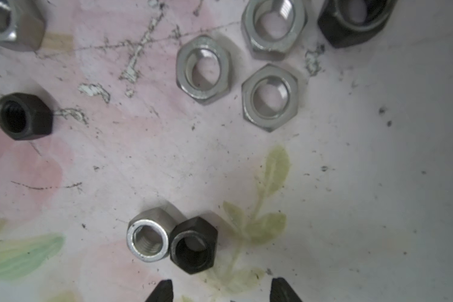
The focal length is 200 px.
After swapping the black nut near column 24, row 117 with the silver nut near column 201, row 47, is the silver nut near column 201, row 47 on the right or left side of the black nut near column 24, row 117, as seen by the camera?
left
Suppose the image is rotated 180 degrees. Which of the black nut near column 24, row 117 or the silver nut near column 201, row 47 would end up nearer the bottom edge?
the silver nut
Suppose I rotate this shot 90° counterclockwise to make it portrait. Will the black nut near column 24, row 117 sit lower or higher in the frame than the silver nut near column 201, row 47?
lower
